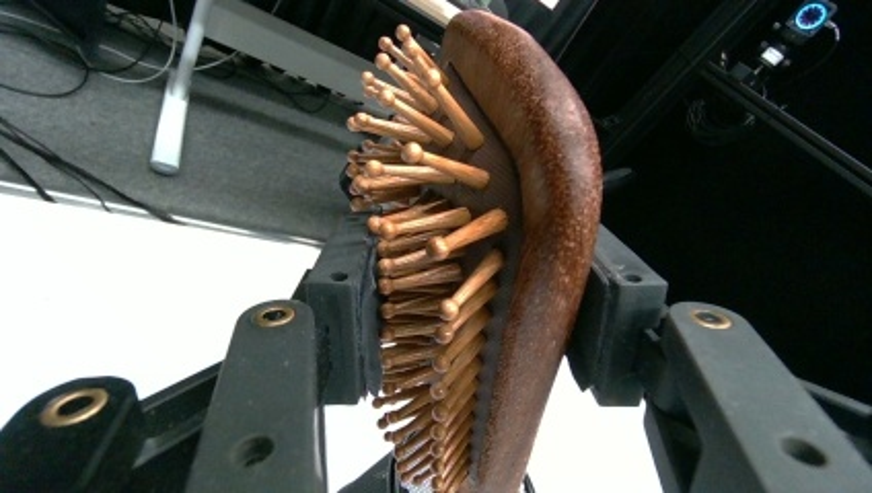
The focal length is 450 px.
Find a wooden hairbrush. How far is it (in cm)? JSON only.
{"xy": [476, 179], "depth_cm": 8.6}
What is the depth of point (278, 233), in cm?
135.2
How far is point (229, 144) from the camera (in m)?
1.491
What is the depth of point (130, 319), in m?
0.277
